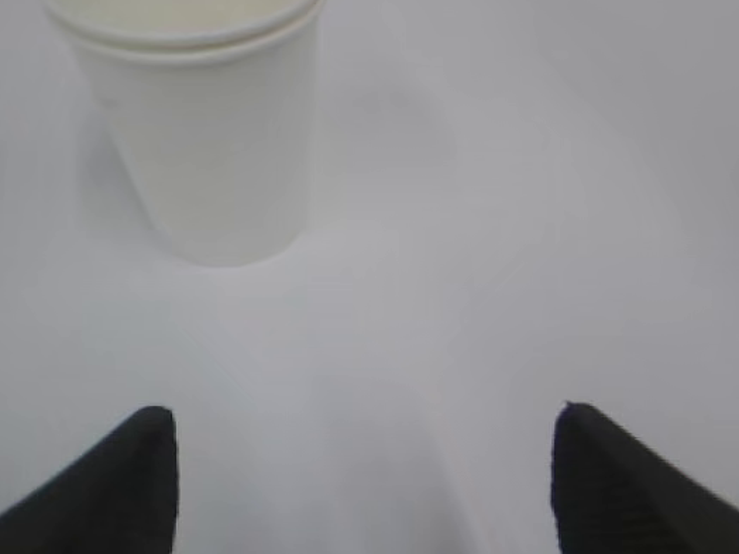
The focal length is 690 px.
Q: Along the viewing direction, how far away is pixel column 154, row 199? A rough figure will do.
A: It's roughly 21cm from the lens.
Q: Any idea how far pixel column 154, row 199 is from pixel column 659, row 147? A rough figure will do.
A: Looks like 19cm.
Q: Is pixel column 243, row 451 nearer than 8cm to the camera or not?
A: No.
